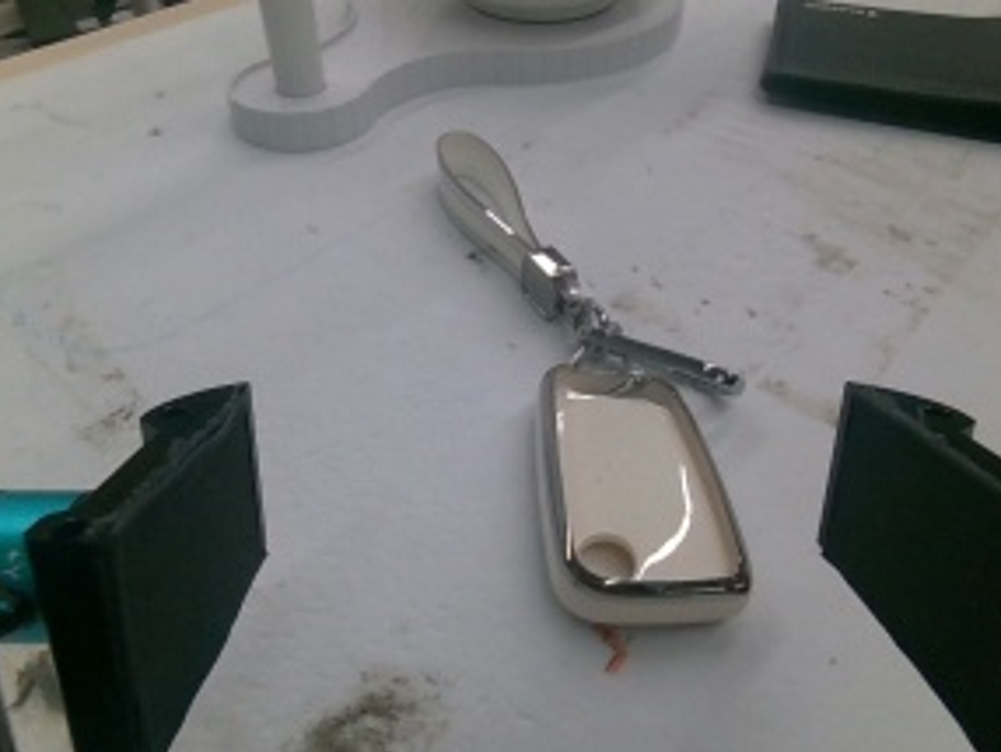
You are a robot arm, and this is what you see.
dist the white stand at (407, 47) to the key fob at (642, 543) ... 25.6 cm
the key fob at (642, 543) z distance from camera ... 16.0 cm
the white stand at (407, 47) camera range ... 32.4 cm
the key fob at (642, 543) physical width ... 4.0 cm
